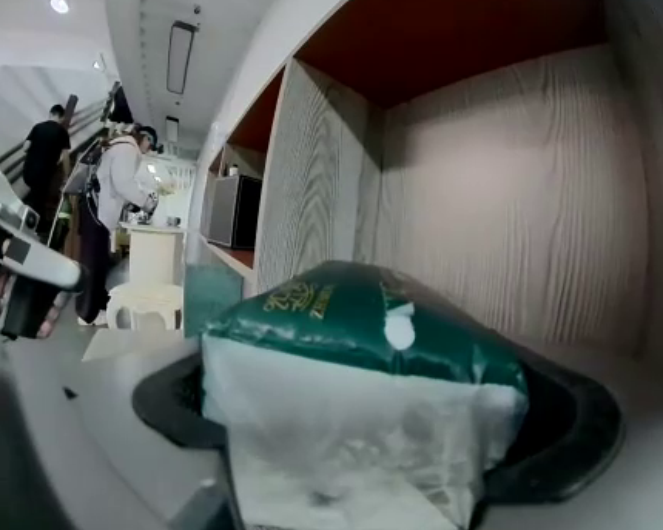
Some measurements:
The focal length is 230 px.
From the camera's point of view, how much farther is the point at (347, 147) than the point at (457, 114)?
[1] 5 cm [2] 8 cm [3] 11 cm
[1]
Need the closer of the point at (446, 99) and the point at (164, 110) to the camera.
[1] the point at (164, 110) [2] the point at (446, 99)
[2]
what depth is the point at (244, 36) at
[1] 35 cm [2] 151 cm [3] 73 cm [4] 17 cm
[2]
